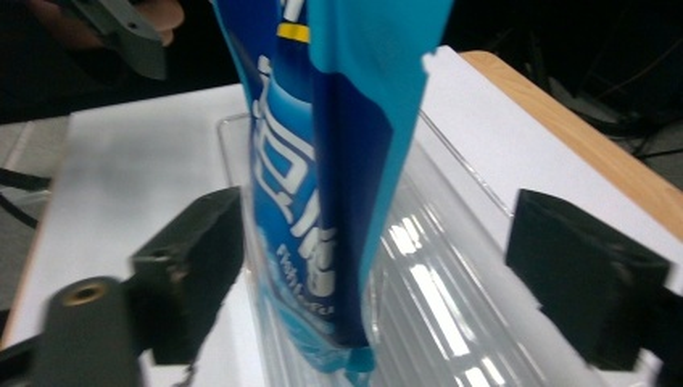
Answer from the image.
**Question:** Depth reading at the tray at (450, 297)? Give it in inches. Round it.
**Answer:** 10 inches

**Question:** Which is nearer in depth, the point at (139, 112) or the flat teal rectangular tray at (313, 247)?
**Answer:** No flat teal rectangular tray in this image

